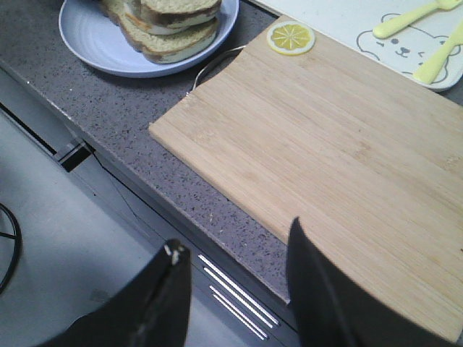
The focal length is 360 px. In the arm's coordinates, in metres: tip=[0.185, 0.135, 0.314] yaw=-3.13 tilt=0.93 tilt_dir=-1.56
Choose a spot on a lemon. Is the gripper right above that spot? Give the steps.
Lemon: at (290, 37)
Where the gripper would land: (239, 338)
Gap right in the picture ≈ 0.071 m
Gap up in the picture ≈ 0.325 m
Picture right, in the arm's axes = (cos(yaw), sin(yaw)) = (cos(-3.13), sin(-3.13)) = (-1.000, -0.012)
Picture up, in the arm's axes = (-sin(yaw), cos(yaw)) = (0.012, -1.000)
Move = gap right * picture right + gap up * picture up = 0.071 * (-1.000, -0.012) + 0.325 * (0.012, -1.000) = (-0.067, -0.326) m
New position = tip + move = (0.185, 0.135) + (-0.067, -0.326) = (0.118, -0.191) m
Distance to move = sqrt((-0.067)^2 + (-0.326)^2) = 0.333 m
Lined up (within 0.02 m)? 0.333 >= 0.02, so no
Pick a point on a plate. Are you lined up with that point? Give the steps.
Plate: at (90, 35)
Where the gripper would land: (239, 338)
Gap right in the picture ≈ -0.182 m
Gap up in the picture ≈ 0.356 m
Picture right, in the arm's axes = (cos(yaw), sin(yaw)) = (cos(-3.13), sin(-3.13)) = (-1.000, -0.012)
Picture up, in the arm's axes = (-sin(yaw), cos(yaw)) = (0.012, -1.000)
Move = gap right * picture right + gap up * picture up = -0.182 * (-1.000, -0.012) + 0.356 * (0.012, -1.000) = (0.186, -0.354) m
New position = tip + move = (0.185, 0.135) + (0.186, -0.354) = (0.371, -0.219) m
Distance to move = sqrt(0.186^2 + (-0.354)^2) = 0.400 m
Lined up (within 0.02 m)? 0.400 >= 0.02, so no
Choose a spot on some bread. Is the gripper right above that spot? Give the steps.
Bread: at (160, 48)
Where the gripper would land: (239, 338)
Gap right in the picture ≈ -0.086 m
Gap up in the picture ≈ 0.315 m
Picture right, in the arm's axes = (cos(yaw), sin(yaw)) = (cos(-3.13), sin(-3.13)) = (-1.000, -0.012)
Picture up, in the arm's axes = (-sin(yaw), cos(yaw)) = (0.012, -1.000)
Move = gap right * picture right + gap up * picture up = -0.086 * (-1.000, -0.012) + 0.315 * (0.012, -1.000) = (0.090, -0.314) m
New position = tip + move = (0.185, 0.135) + (0.090, -0.314) = (0.275, -0.179) m
Distance to move = sqrt(0.090^2 + (-0.314)^2) = 0.327 m
Lined up (within 0.02 m)? 0.327 >= 0.02, so no
